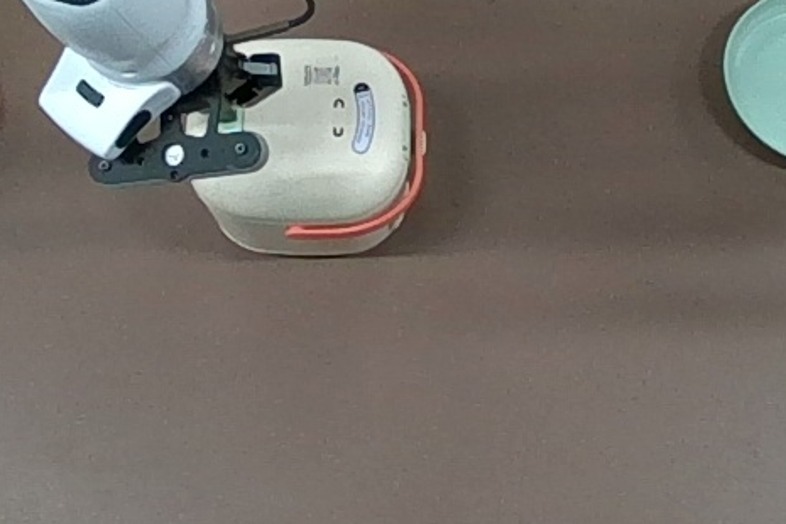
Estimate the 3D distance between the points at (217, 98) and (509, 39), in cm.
47.8
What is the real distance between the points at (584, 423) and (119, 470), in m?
0.434
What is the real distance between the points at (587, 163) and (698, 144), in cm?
11.5
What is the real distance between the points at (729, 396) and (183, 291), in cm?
52.9
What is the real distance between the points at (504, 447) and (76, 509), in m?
0.397
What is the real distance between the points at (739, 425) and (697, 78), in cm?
35.1
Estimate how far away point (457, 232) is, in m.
1.105
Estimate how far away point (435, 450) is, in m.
1.029
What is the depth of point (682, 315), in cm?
107.1
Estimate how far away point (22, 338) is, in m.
1.079
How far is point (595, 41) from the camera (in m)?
1.172
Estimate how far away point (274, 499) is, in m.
1.018
